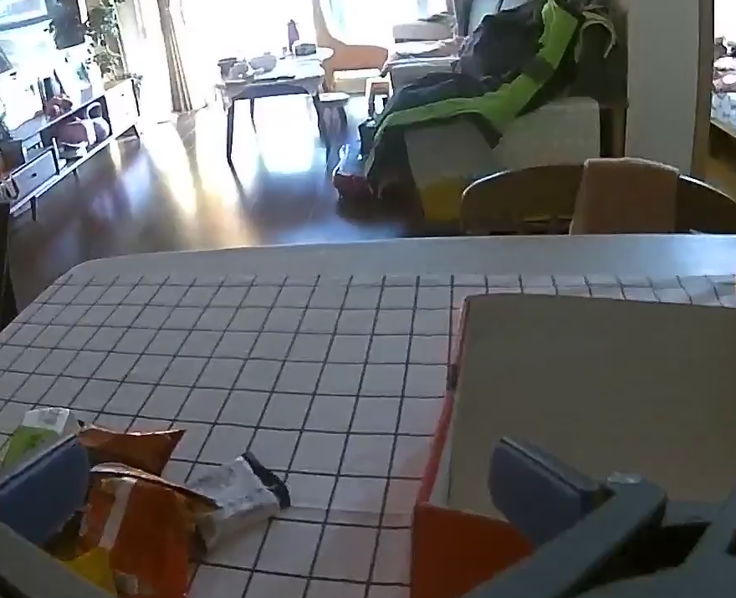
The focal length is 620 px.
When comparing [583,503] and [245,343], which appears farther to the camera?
[245,343]

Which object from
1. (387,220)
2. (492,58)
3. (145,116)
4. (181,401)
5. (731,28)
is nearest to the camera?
(181,401)

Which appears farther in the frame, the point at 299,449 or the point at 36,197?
the point at 36,197

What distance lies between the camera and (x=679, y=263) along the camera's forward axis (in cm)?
68.8

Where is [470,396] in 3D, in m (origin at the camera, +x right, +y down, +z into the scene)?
(0.083, 0.078, 0.494)

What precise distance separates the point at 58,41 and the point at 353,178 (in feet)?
8.204

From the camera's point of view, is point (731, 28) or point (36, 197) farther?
point (731, 28)

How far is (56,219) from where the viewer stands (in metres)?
3.223

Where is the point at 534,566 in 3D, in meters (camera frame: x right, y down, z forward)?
(0.020, 0.032, 0.068)

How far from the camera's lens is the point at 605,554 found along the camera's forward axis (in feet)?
0.227

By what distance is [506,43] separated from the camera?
6.808ft

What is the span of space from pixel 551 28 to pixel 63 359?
6.382 feet

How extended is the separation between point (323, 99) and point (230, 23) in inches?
52.67

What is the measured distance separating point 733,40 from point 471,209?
3.697 meters

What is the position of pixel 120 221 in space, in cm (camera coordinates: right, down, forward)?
(-131.0, -41.6, 310.8)

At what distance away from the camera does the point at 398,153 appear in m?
2.136

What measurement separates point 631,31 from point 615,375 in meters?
1.944

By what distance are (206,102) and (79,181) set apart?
1354mm

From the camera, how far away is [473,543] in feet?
0.939

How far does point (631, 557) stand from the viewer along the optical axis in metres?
0.074

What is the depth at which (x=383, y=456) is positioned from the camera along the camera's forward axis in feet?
1.544

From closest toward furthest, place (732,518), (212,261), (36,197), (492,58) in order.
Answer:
1. (732,518)
2. (212,261)
3. (492,58)
4. (36,197)

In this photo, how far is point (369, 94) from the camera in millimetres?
4325
